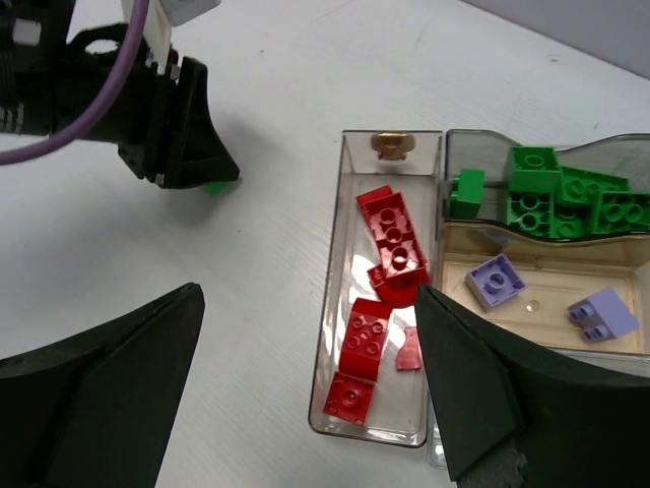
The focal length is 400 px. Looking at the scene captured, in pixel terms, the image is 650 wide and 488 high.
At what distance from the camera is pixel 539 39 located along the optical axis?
395 mm

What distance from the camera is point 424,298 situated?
0.141 metres

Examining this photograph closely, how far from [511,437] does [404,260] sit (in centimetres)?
23.1

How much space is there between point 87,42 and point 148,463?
0.873 feet

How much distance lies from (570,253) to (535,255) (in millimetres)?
24

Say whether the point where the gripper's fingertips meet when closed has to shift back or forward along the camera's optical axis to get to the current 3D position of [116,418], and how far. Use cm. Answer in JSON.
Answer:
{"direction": "back", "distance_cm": 6.0}

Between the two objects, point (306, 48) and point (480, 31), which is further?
point (306, 48)

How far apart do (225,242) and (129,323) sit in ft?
0.934

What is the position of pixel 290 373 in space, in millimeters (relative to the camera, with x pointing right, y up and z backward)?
(-29, -103, -331)

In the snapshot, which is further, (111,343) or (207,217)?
(207,217)

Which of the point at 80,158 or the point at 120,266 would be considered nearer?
the point at 120,266

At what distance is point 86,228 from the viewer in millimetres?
414

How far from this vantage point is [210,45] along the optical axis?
469 millimetres

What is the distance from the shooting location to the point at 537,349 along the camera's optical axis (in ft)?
0.290

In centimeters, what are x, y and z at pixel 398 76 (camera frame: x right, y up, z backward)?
(7.6, 17.9, -40.9)

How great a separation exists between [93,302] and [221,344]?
143mm

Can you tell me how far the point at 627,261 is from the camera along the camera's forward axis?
298 millimetres

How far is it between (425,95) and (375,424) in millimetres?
310

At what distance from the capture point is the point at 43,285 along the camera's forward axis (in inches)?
15.79

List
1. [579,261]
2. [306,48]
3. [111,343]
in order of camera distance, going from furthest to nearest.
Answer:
[306,48]
[579,261]
[111,343]

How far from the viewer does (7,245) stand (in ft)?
1.394

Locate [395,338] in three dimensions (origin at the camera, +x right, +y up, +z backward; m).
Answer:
(0.057, -0.072, -0.324)

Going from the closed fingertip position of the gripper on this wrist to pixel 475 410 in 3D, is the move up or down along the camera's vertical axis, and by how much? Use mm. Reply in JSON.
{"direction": "down", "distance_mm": 21}

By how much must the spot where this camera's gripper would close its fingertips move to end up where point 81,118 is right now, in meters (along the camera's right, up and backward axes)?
(-0.140, 0.095, -0.087)

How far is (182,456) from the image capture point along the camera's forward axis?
1.064 ft

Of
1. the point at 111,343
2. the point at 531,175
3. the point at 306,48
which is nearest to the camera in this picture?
the point at 111,343

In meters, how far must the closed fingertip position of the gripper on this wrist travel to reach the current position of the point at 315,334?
0.197
